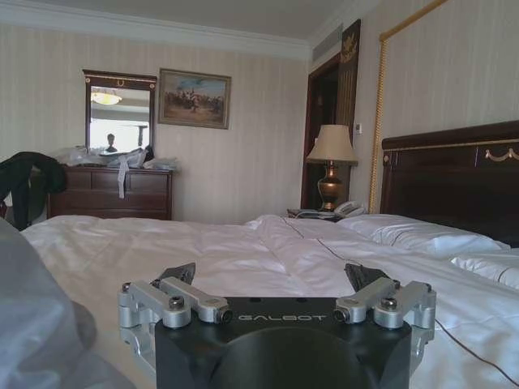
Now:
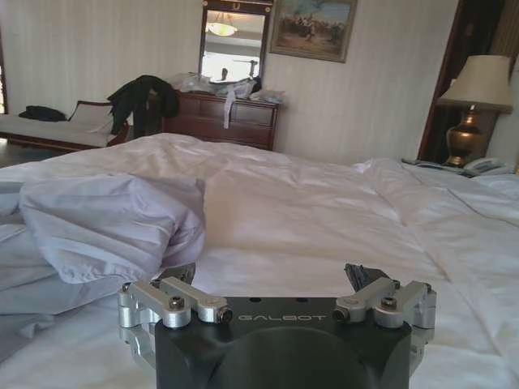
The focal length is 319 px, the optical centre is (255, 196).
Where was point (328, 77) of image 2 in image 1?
[215, 142]
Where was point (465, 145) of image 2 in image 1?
[332, 193]
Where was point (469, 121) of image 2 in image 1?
[331, 174]
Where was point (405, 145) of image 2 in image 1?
[289, 196]
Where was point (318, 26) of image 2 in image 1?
[200, 99]
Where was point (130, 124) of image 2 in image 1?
[9, 205]
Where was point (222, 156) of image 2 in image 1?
[126, 234]
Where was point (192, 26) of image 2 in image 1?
[75, 100]
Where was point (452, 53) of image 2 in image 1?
[311, 119]
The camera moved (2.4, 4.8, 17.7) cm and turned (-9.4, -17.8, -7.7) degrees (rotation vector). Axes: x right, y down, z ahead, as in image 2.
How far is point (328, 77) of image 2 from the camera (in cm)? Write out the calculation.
Same point in image 1: (215, 142)
Lens distortion: small
Without the rotation = (215, 142) rotated by (9.4, 17.8, 7.7) degrees = (327, 86)
Shift in y = 86 - 77 = 9 px, too small to triangulate
Depth by eye ≈ 340.0 cm
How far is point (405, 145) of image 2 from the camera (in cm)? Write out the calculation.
Same point in image 1: (289, 196)
Lens distortion: small
Without the rotation = (289, 196) rotated by (9.4, 17.8, 7.7) degrees = (401, 153)
Shift in y = 153 - 145 = 8 px, too small to triangulate
Depth by eye ≈ 349.0 cm
